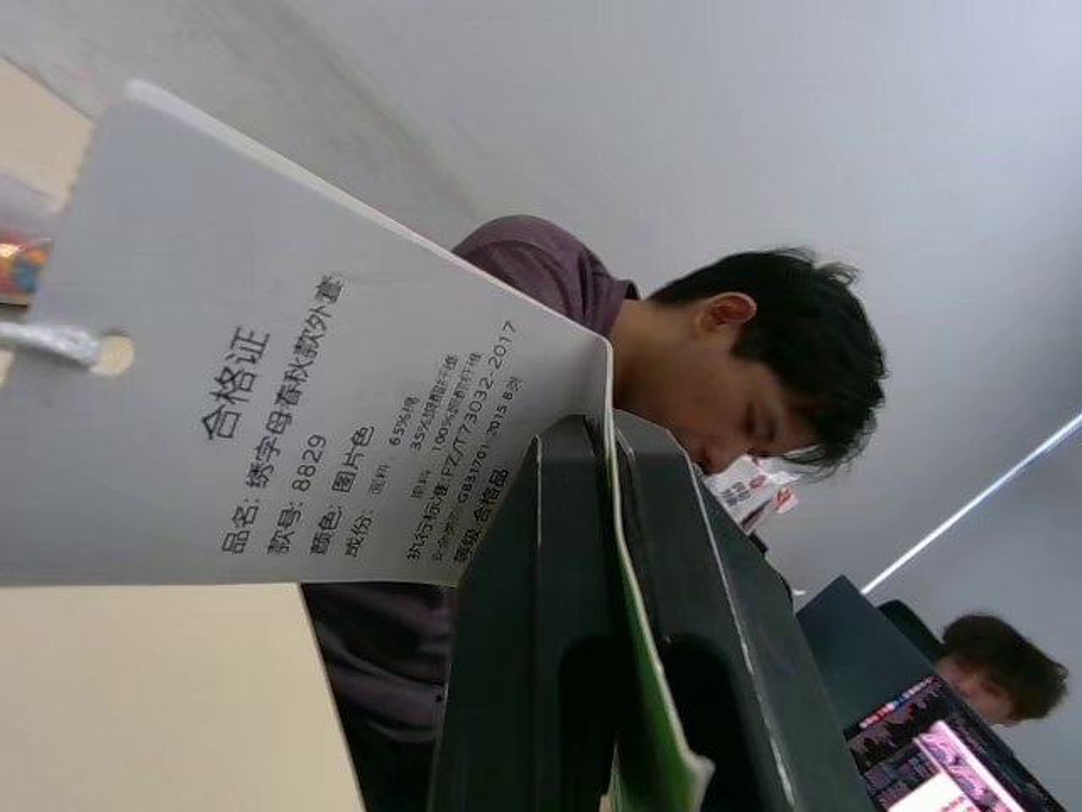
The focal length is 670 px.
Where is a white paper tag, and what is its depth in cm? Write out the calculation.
Location: (332, 401)
Edges: (177, 582), (381, 216)
Apparent span = sqrt((381 - 177)^2 + (582 - 216)^2) = 419 px
Actual span: about 4.6 cm
Depth = focal length * actual span / apparent span = 670 * 4.6 / 419 = 7.4 cm
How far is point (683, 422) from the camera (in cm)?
65.6
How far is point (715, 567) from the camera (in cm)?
6.2
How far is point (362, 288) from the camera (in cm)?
7.3
